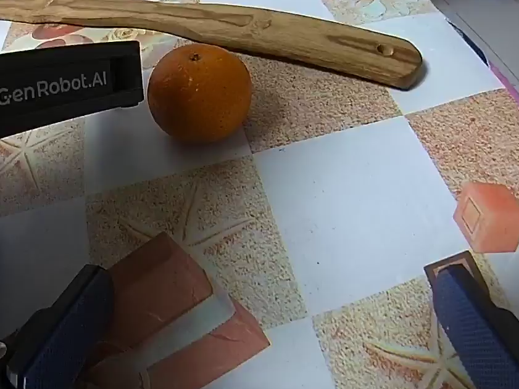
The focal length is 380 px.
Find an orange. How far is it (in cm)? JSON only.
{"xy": [200, 84], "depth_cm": 12.5}
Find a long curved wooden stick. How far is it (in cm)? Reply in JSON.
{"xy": [365, 53], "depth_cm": 16.3}
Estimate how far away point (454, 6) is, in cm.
124.2
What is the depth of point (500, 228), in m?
0.12
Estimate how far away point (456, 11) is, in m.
1.22
